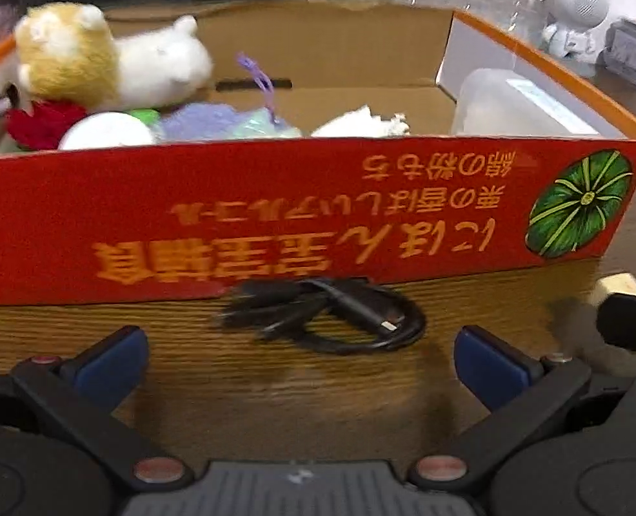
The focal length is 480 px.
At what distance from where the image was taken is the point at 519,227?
191 mm

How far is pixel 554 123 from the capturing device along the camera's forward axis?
0.188 m

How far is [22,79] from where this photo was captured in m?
0.212

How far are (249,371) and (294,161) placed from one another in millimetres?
73

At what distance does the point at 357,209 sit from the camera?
16.6 cm

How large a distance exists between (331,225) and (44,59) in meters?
0.175

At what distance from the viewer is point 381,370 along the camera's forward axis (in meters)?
0.167

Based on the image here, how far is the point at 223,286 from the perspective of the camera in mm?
180

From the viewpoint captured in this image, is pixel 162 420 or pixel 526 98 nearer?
pixel 162 420

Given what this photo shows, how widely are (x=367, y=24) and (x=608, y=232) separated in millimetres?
233

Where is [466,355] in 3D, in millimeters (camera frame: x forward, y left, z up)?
(132, -42, -28)

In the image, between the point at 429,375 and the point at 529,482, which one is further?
the point at 429,375

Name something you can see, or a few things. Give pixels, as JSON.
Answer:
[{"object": "coiled black cable", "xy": [331, 313]}]

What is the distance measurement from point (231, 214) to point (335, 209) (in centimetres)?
3.5

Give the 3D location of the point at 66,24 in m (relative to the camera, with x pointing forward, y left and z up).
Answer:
(0.202, 0.129, 0.117)

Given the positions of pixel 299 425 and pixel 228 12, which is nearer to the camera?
pixel 299 425

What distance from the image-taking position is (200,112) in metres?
0.268

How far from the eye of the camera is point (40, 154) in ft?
0.415
